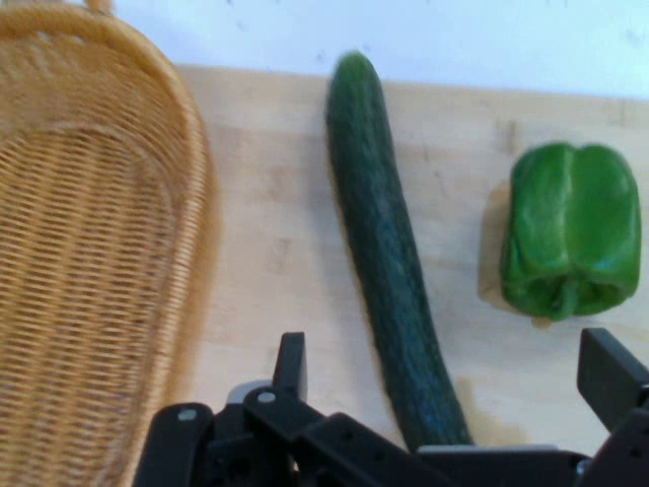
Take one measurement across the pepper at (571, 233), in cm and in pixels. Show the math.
True span ≈ 8.6 cm
Opposite edges: (567, 317), (576, 147)
Span in the image = √((576 − 567)² + (317 − 147)²) = 170 px
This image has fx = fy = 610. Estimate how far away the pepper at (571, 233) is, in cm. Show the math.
Distance = focal length × true span ÷ span in the image = 610 × 8.6 ÷ 170 = 30.9 cm
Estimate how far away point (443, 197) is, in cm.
37.2
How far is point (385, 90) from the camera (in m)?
0.404
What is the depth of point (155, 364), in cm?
28.9
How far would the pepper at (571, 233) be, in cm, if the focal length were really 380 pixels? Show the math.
Distance = focal length × true span ÷ span in the image = 380 × 8.6 ÷ 170 = 19.2 cm
